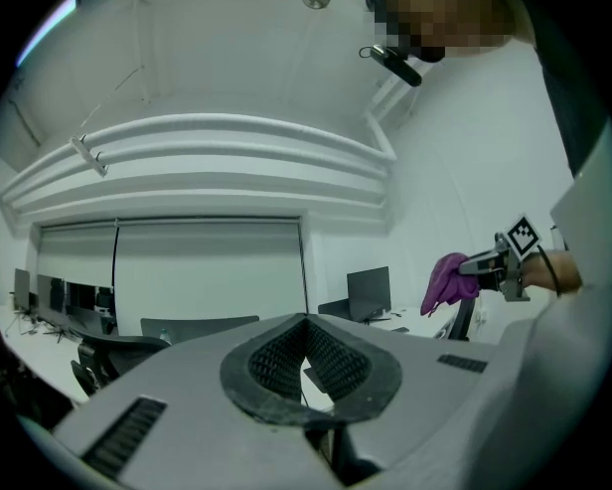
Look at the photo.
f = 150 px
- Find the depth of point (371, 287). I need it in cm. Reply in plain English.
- Point (371, 287) is at a depth of 111.8 cm.
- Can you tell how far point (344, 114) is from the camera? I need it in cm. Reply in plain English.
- From where the picture was taken, point (344, 114) is about 162.7 cm away.
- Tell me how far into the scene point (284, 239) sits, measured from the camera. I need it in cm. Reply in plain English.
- From the lens, point (284, 239) is about 136.9 cm away.
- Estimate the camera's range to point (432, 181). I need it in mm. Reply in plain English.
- The camera sees point (432, 181) at a depth of 1171 mm.
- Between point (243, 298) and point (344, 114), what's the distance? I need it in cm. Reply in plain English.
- The Euclidean distance from point (243, 298) to point (344, 114) measures 250.8 cm.
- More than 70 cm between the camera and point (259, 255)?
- Yep.
